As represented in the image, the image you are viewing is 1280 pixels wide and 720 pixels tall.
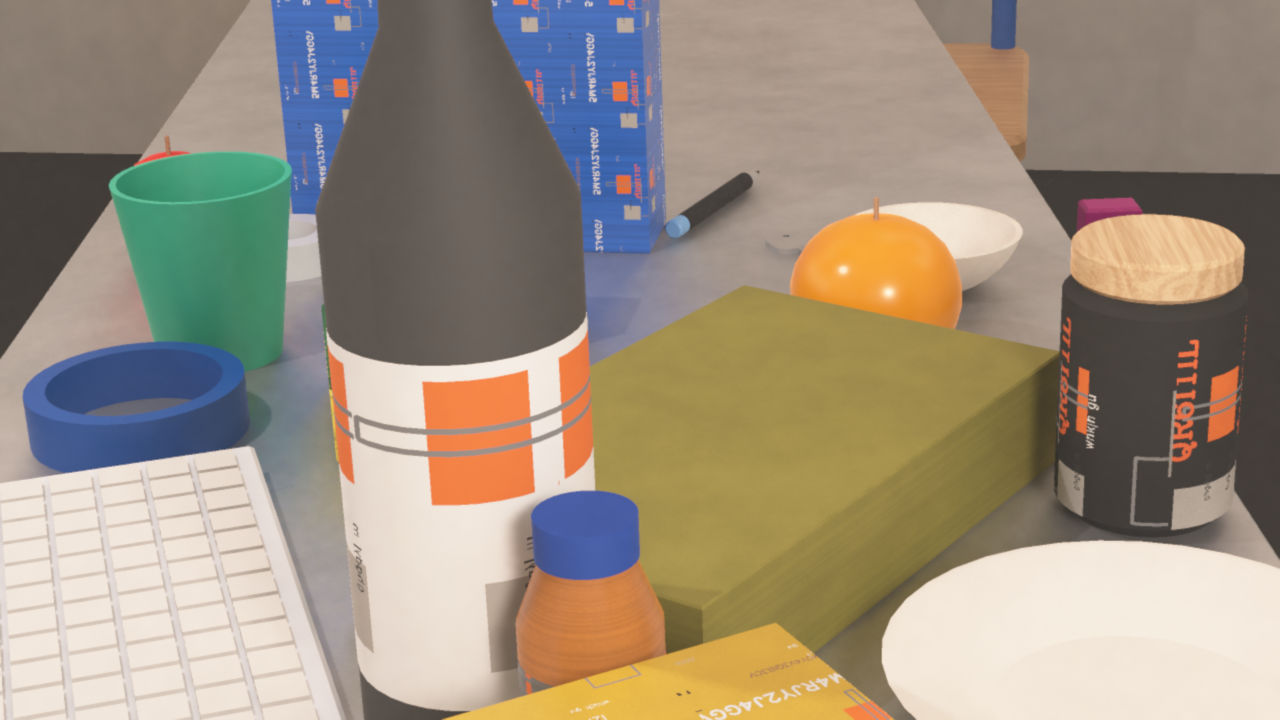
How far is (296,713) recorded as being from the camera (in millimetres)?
674

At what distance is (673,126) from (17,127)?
2774 millimetres

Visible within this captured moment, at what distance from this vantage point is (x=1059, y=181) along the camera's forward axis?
137.89 inches

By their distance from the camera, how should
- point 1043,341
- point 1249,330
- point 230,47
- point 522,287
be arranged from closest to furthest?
point 522,287
point 1043,341
point 230,47
point 1249,330

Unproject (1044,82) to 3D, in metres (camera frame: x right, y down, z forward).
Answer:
(0.668, -0.458, 3.510)

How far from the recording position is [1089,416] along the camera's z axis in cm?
79.3

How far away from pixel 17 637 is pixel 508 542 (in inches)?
8.55

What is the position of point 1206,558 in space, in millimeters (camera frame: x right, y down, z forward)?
(198, 69, 742)

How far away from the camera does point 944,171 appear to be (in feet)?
4.099

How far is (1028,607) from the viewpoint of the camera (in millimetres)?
734

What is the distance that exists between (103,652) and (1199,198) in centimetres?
290.7

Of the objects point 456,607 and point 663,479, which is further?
point 663,479

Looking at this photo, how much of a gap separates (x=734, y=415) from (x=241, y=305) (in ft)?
0.925

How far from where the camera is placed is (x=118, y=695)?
68.8 centimetres

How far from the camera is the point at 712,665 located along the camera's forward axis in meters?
0.579

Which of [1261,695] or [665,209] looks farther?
[665,209]

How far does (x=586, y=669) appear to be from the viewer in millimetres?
587
